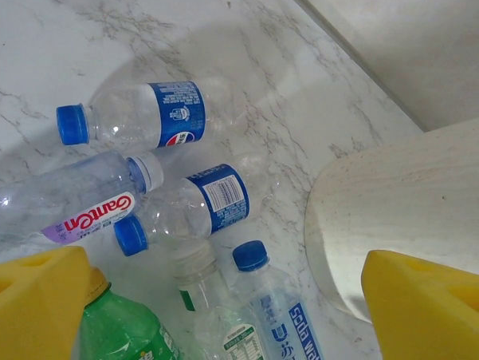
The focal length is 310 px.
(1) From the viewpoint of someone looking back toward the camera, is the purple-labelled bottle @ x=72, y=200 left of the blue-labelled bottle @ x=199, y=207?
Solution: no
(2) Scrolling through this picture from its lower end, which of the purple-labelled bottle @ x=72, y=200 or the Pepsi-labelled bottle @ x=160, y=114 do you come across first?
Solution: the purple-labelled bottle
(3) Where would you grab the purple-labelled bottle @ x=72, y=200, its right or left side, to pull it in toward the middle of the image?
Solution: right
